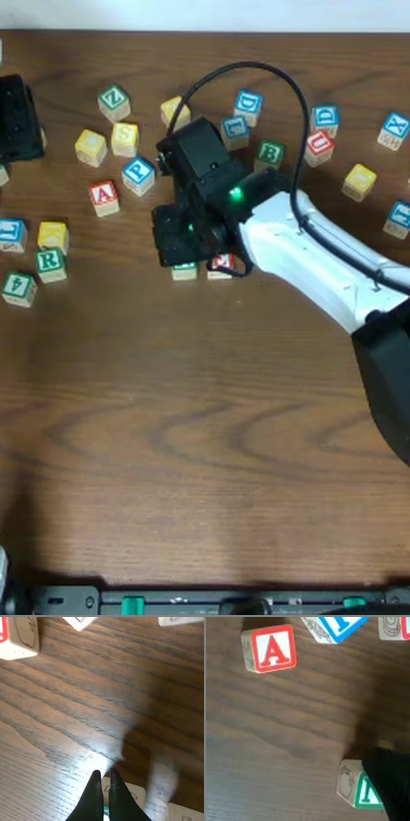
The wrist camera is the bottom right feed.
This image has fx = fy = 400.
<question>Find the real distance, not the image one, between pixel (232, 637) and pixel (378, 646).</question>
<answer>Close to 11.8 cm.</answer>
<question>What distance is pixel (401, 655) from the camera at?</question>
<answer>About 34.9 cm.</answer>
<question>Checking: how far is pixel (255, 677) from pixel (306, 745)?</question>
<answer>approx 7.1 cm</answer>
